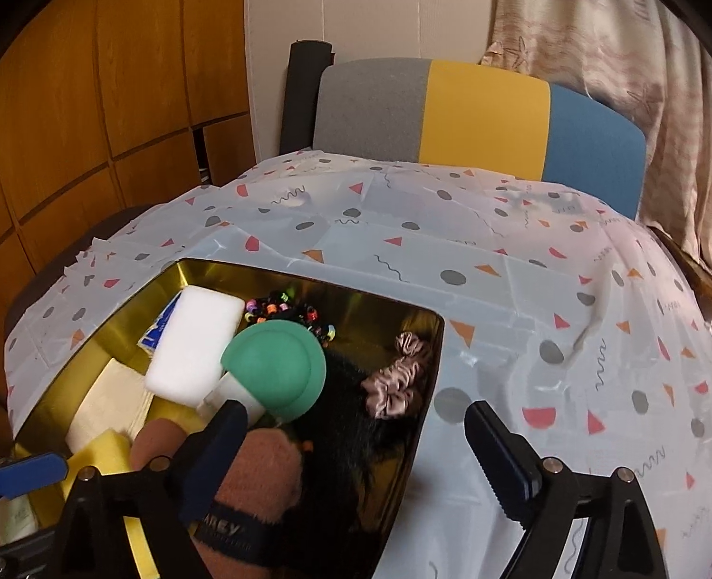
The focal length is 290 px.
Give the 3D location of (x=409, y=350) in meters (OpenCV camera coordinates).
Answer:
(0.038, 0.043, 0.203)

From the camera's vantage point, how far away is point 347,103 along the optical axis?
84.0cm

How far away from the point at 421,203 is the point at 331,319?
34.4 cm

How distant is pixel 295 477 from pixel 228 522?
45 millimetres

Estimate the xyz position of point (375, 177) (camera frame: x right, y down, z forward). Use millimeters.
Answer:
(38, -223, 549)

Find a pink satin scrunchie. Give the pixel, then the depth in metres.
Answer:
(396, 377), 0.173 metres

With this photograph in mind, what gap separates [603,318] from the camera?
0.267 m

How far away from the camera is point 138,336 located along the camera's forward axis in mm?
236

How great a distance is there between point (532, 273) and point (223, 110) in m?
1.343

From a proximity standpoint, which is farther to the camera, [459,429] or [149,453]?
[459,429]

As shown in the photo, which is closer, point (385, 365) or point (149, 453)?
point (149, 453)

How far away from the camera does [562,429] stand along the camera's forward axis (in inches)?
6.93

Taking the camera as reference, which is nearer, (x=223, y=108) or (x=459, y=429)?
(x=459, y=429)

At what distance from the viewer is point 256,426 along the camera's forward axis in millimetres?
159

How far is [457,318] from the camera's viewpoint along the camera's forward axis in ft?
0.874

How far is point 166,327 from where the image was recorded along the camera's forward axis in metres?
0.193

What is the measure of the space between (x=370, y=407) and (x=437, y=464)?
2.51 inches

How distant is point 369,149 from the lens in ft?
2.871
